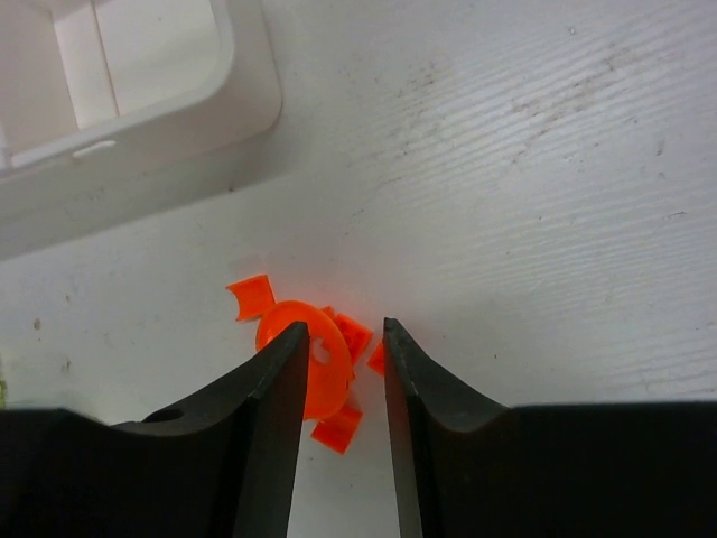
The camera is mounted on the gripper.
Prompt: If I tell the robot to shift its gripper leftward in the camera frame, will that help it reach the orange-red lego at (252, 291)?
Response: Yes

Prompt: If the robot collected items in top-down order as shown in the photo, which of the orange-red lego at (252, 291) or the orange-red block at (334, 432) would be collected earlier?
Response: The orange-red lego

Prompt: Would a small leftward step of the gripper, as seen by the wrist camera, shrink its side-to-side gap to the orange-red lego at (252, 291)?
Response: Yes

